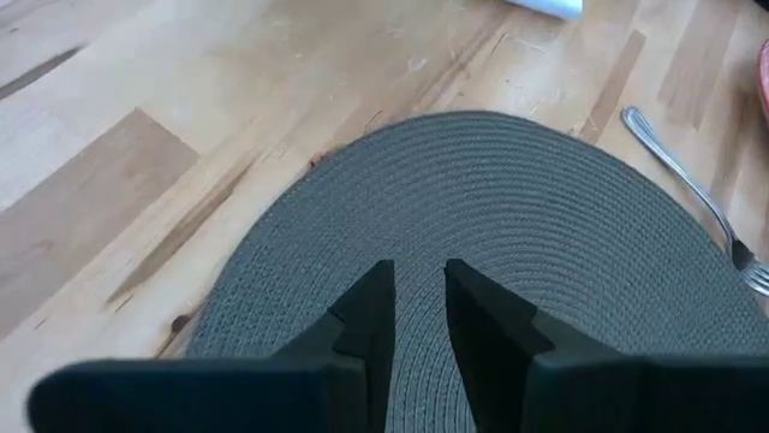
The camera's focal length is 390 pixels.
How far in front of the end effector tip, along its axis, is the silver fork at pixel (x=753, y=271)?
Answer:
13.5 cm from the fingertips.
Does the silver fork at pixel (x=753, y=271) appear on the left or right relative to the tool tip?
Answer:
Right, judging by the image.
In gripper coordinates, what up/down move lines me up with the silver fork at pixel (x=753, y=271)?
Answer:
Shift 7.1 cm down.
